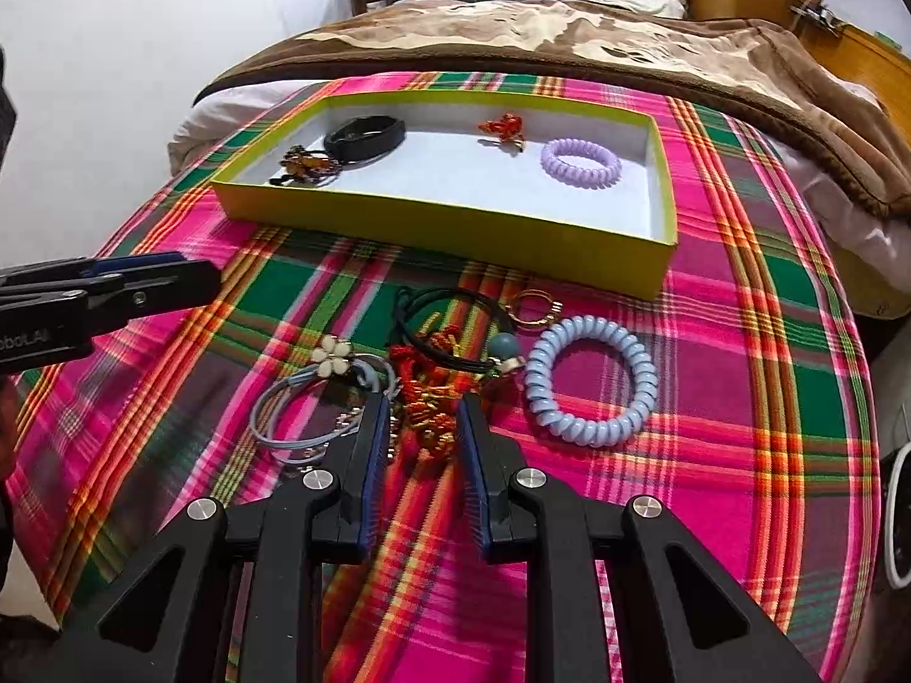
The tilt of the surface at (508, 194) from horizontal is 1 deg.
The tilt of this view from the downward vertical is 35 deg.
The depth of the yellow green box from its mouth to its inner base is 0.031 m.
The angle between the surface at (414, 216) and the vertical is 7 deg.
